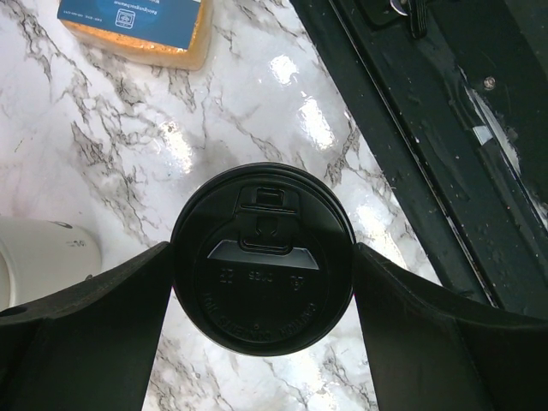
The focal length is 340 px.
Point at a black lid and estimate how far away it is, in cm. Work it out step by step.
Pixel: (263, 240)
Edge pixels: (263, 163), (263, 355)
Size in pixels = 355 - 163 = 192 px
Physical size ~ 8.6 cm
Distance from the camera = focal length * physical size / size in pixels = 340 * 8.6 / 192 = 15.2 cm
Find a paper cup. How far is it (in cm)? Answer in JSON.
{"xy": [46, 256], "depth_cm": 19.9}
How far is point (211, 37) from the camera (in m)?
0.28
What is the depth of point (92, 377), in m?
0.08
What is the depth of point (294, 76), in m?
0.28
